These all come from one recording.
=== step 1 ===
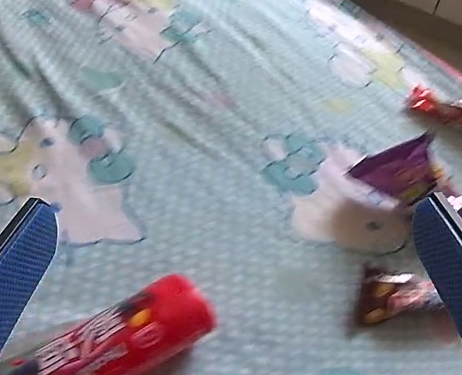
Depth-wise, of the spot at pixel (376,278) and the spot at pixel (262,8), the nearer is the spot at pixel (376,278).
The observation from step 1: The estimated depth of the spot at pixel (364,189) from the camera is ten inches.
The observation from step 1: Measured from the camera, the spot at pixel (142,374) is seven inches away.
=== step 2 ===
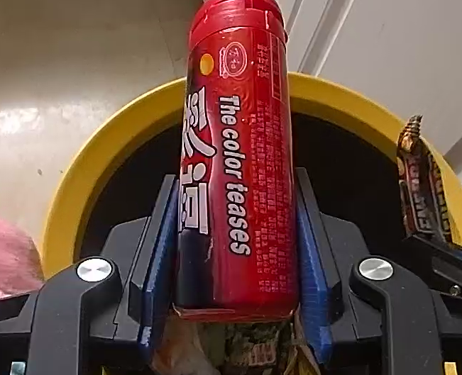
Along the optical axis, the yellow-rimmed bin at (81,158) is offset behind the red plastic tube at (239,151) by five inches.
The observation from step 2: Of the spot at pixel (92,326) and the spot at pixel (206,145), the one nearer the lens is the spot at pixel (92,326).
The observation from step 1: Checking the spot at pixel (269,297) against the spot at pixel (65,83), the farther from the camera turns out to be the spot at pixel (65,83).
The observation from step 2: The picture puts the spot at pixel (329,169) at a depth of thirteen inches.
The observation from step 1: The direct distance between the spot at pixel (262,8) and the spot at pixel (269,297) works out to ten inches.
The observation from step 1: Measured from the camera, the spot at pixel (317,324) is eight inches away.
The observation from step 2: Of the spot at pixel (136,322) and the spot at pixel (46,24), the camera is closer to the spot at pixel (136,322).
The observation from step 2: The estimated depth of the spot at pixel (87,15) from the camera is thirty-nine inches.
